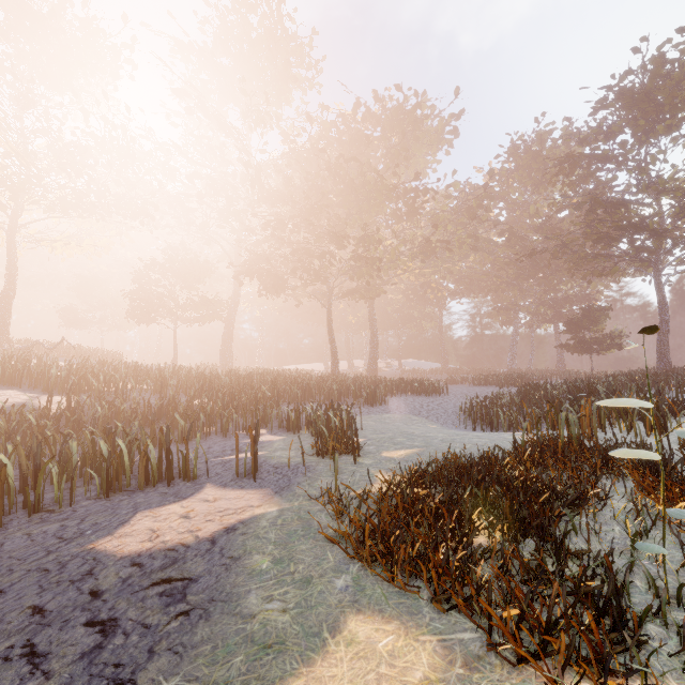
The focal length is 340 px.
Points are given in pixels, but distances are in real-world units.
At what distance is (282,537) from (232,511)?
1.38m

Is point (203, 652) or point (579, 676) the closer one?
point (579, 676)

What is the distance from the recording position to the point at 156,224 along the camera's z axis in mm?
37281

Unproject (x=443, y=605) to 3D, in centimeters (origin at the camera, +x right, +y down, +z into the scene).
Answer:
(91, 236, 308)

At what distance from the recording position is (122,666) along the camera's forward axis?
254cm

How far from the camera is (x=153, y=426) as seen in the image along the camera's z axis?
10242mm

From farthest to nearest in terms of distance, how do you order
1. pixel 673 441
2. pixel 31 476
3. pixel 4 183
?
pixel 4 183 > pixel 673 441 > pixel 31 476

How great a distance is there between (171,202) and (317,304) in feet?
94.1

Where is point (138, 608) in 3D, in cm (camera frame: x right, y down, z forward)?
(-190, 248, 319)

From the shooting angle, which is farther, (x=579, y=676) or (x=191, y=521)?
(x=191, y=521)

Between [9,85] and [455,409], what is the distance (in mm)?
37306

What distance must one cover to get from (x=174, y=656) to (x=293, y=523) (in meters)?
2.31

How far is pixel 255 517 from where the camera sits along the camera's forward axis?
16.8 ft

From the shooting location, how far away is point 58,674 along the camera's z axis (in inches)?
98.3

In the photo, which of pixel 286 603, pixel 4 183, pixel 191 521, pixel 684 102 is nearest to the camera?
pixel 286 603

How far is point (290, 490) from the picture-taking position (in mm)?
6234

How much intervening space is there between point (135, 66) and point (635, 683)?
138 feet

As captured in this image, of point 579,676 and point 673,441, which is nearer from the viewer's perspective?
point 579,676

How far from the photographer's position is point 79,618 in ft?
10.2

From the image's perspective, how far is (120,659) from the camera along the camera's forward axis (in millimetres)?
2604

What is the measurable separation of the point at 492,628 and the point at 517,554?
2.56 ft

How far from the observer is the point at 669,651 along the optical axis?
2428 mm

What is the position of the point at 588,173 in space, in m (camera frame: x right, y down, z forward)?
(22.77, -15.63, 31.75)
